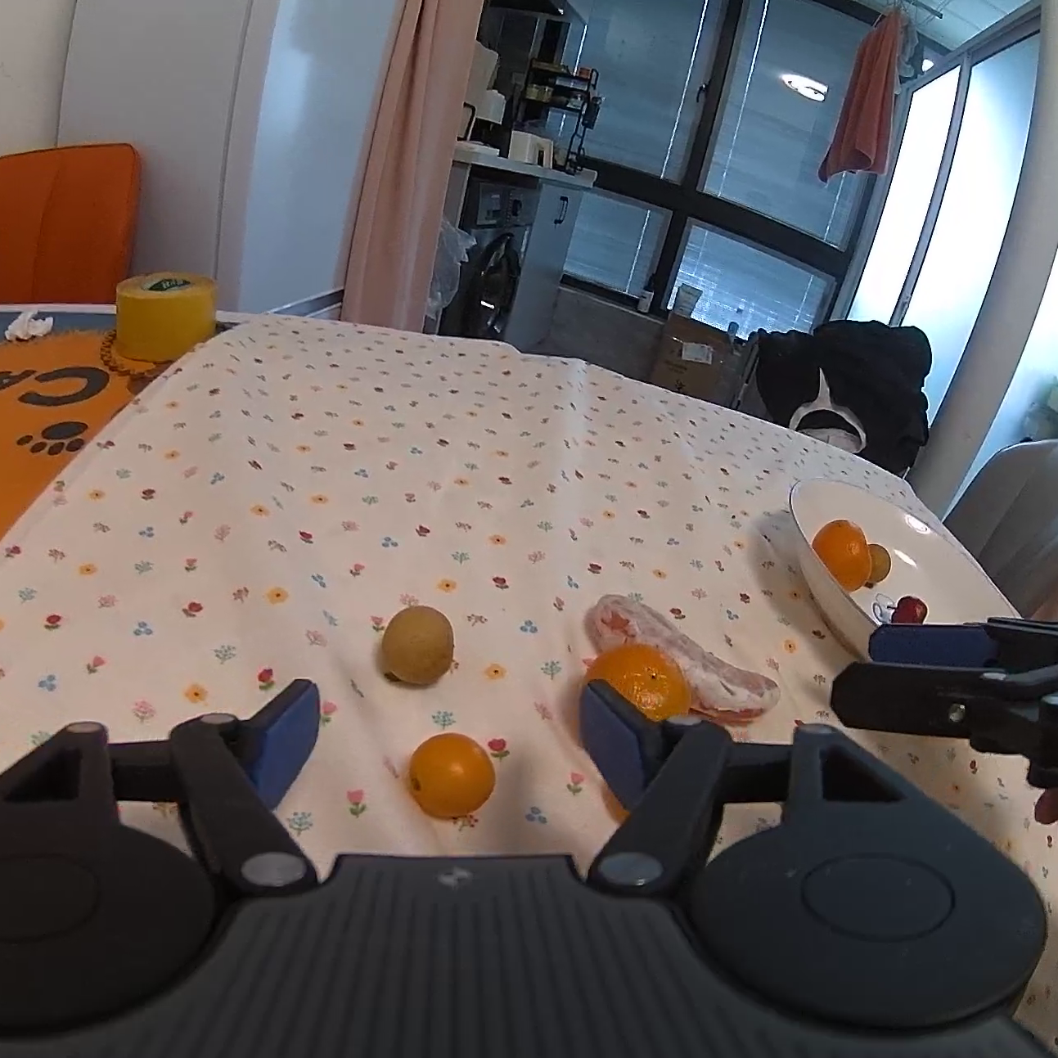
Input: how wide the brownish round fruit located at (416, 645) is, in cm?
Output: 2.5
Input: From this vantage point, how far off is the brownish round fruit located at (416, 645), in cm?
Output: 20.4
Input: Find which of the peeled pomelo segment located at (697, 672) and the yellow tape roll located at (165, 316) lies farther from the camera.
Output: yellow tape roll
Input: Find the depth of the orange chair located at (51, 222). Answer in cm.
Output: 73.4
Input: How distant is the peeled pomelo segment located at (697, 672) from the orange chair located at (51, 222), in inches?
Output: 42.9
